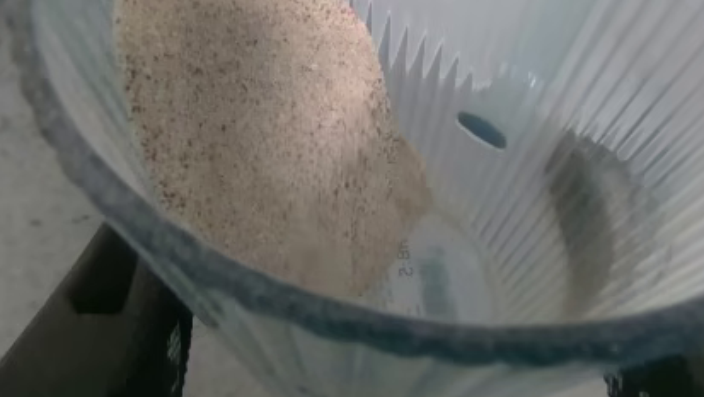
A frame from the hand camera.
- Distance (the spot at pixel (9, 263), the spot at pixel (684, 387)) (inches): 8.9
- distance the spot at pixel (33, 300) to the spot at pixel (249, 389) (inches): 3.8
- the spot at pixel (249, 389)/the spot at pixel (9, 263) farther from lens: spot at pixel (249, 389)
